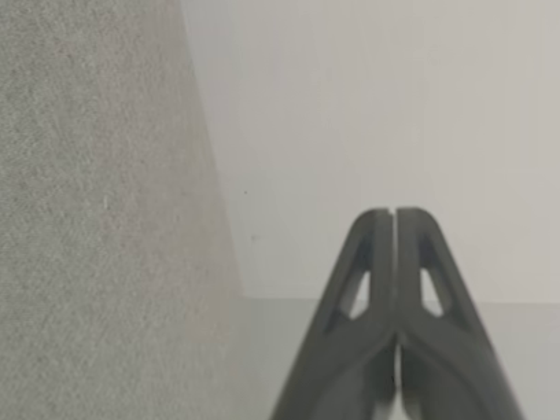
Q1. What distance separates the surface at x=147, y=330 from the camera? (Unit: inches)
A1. approx. 14.0in

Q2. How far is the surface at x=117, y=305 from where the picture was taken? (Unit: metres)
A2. approx. 0.321m

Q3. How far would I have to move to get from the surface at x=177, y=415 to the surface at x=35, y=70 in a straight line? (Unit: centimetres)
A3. approx. 23.0cm

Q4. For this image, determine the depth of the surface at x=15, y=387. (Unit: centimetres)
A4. approx. 24.9cm

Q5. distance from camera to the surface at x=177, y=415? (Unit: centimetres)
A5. approx. 40.9cm

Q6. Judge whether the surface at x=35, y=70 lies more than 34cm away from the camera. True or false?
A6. false

